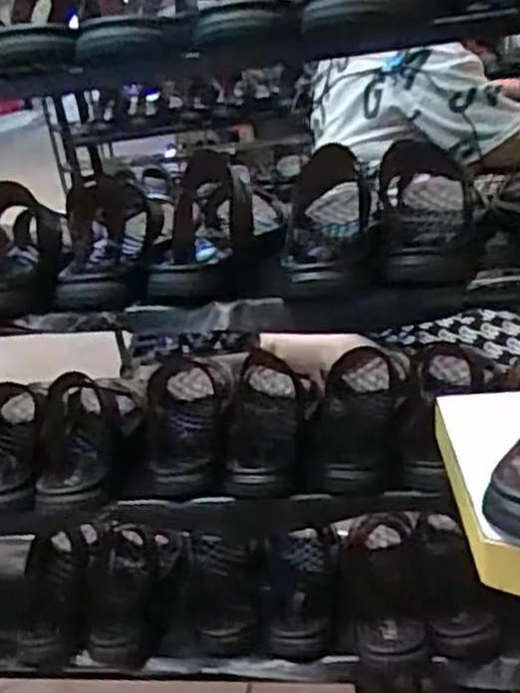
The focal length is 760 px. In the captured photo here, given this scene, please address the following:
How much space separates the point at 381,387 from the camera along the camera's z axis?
0.99 metres

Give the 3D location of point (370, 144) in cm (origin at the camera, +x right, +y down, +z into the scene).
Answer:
(20.2, -37.0, 138.1)

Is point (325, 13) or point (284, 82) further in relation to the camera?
point (284, 82)

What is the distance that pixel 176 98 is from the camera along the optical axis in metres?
2.07

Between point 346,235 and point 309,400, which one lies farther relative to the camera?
point 309,400

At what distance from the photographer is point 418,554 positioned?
999 millimetres

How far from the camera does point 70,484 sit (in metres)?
0.85

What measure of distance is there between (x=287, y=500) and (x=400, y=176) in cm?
37.4

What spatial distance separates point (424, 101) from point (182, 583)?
866mm

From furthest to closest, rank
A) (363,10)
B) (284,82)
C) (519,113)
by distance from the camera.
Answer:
1. (284,82)
2. (519,113)
3. (363,10)

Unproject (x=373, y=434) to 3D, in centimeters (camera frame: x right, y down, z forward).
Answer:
(12.9, 10.0, 86.7)

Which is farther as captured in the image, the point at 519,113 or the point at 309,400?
the point at 519,113

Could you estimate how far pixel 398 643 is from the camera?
87.0cm

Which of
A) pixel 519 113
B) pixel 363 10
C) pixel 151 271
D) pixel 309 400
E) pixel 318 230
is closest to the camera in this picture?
pixel 363 10

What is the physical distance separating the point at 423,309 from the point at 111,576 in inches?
24.72

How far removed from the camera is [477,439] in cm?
66.3

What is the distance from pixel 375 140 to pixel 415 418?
68.0cm

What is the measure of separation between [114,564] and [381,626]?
1.305ft

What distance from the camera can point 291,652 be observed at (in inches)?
35.63

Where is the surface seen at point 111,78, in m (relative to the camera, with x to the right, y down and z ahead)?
(-0.133, -0.239, 0.674)

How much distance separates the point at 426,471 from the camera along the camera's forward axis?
75.5cm

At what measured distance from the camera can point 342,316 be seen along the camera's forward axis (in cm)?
69.9

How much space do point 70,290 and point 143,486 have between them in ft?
0.78
